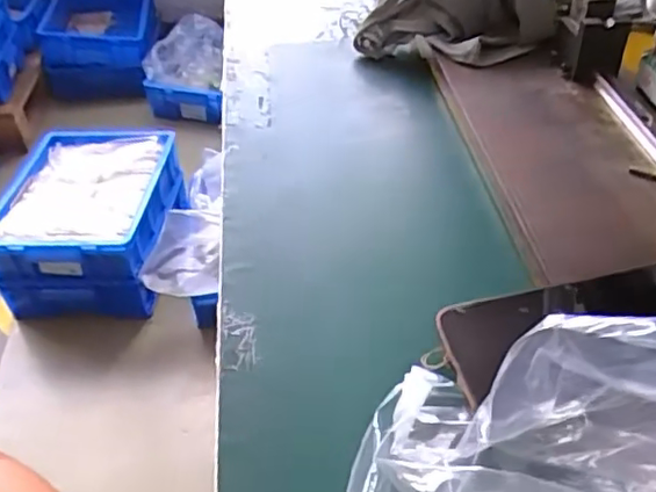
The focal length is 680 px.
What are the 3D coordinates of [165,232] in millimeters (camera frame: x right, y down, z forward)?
(-323, -27, 1388)

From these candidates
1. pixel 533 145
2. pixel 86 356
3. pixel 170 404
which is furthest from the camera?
pixel 86 356

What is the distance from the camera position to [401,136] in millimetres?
544

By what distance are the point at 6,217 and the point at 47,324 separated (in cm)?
24.2

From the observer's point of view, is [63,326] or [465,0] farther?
[63,326]

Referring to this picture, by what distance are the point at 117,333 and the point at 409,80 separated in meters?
1.016

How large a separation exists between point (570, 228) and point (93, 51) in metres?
2.122

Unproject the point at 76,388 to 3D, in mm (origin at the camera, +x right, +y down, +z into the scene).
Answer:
(-495, 280, 1380)

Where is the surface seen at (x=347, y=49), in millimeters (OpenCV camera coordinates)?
(20, -192, 668)

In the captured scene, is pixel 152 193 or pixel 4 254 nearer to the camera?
pixel 4 254

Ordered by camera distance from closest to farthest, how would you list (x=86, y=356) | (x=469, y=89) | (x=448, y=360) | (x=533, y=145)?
(x=448, y=360), (x=533, y=145), (x=469, y=89), (x=86, y=356)

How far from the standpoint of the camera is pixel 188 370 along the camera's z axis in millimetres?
1363

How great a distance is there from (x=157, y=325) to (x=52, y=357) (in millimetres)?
213

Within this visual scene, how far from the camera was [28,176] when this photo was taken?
1.571 m

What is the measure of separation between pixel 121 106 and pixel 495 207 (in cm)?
196.9

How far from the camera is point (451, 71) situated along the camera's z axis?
23.41 inches

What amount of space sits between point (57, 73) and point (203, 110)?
1.909ft

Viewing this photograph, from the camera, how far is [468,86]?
1.900 ft

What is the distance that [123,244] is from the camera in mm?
1362

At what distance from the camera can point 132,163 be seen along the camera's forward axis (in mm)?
1574

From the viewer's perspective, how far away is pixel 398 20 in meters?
0.637

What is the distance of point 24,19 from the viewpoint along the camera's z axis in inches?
92.32

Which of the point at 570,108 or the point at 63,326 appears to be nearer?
the point at 570,108
